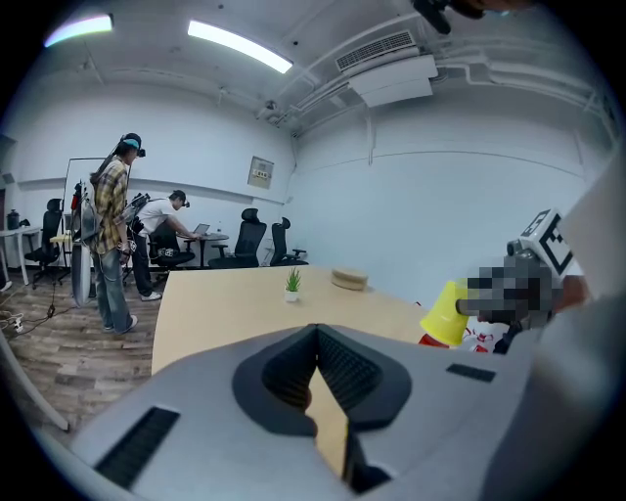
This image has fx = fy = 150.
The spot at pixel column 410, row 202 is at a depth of one hundred thirty-nine centimetres.
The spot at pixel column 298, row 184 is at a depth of two hundred seventy-six centimetres.
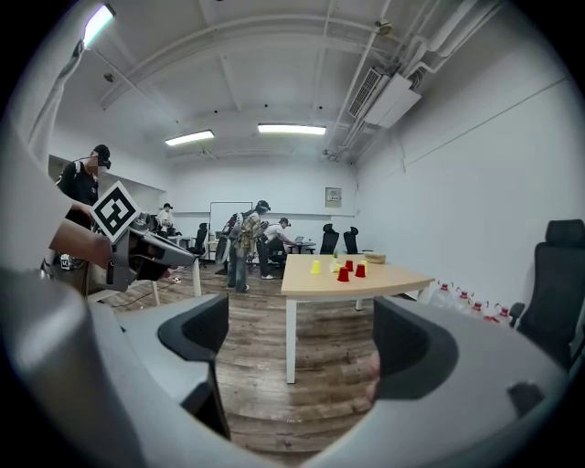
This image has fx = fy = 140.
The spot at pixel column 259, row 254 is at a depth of two hundred seventy-one centimetres.
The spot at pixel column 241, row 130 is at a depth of two hundred sixty-two centimetres.
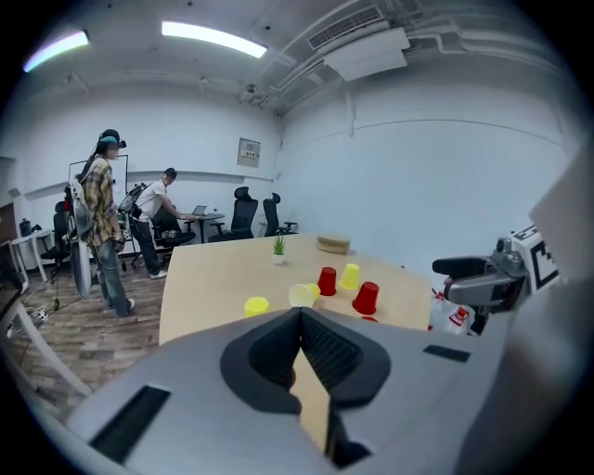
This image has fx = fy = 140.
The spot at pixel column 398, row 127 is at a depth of one hundred twelve centimetres.
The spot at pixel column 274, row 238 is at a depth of one hundred centimetres.
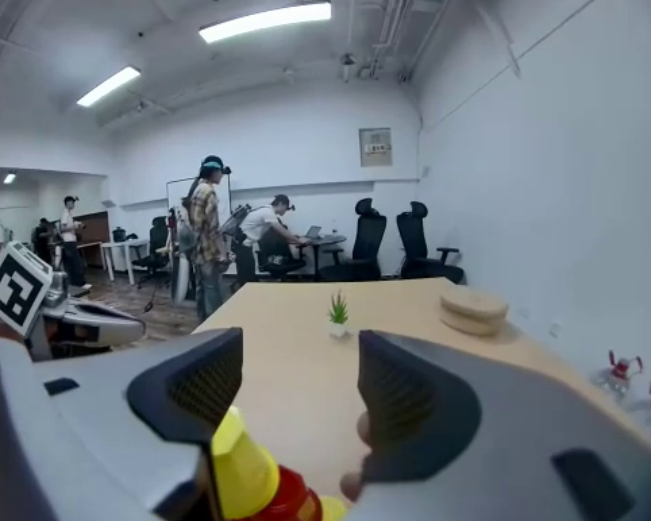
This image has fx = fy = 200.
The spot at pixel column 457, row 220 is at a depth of two hundred four centimetres.
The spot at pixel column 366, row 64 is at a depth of two hundred three centimetres.
